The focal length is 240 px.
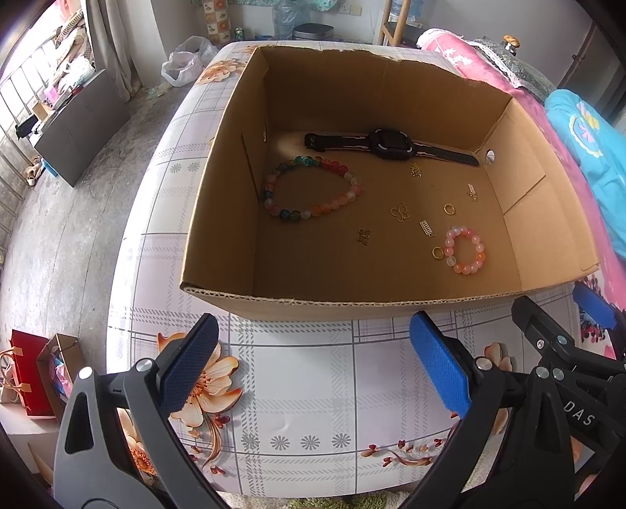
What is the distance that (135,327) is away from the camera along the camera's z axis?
16.9 cm

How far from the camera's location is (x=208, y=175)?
0.325ft

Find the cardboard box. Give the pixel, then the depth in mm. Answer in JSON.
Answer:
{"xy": [219, 219], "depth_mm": 114}

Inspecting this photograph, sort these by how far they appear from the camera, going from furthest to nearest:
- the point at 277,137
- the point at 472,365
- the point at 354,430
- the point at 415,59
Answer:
the point at 415,59 > the point at 277,137 > the point at 354,430 > the point at 472,365

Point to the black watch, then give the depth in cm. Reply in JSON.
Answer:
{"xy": [391, 145], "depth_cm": 24.2}

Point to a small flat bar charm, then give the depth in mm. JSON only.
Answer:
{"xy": [427, 228], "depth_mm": 221}

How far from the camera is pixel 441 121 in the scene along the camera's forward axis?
0.768 ft

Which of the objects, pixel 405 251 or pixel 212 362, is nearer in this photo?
pixel 212 362

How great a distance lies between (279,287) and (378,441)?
161 millimetres

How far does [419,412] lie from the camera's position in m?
0.158

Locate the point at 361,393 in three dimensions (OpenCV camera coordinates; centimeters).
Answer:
(3.7, 11.6, 16.6)

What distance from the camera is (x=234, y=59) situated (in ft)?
1.164

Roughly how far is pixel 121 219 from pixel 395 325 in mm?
1032

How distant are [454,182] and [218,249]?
267mm

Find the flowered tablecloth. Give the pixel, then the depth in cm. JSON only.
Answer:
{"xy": [313, 392], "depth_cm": 16.6}

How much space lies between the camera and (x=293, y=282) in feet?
0.646

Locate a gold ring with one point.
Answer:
(437,253)

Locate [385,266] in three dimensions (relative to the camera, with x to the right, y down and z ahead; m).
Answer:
(0.062, 0.015, 0.205)

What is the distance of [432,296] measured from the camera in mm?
196

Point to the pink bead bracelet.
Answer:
(465, 251)

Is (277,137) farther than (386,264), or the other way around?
(277,137)

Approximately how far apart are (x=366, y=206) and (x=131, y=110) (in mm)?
1701

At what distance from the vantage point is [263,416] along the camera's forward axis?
15.5cm
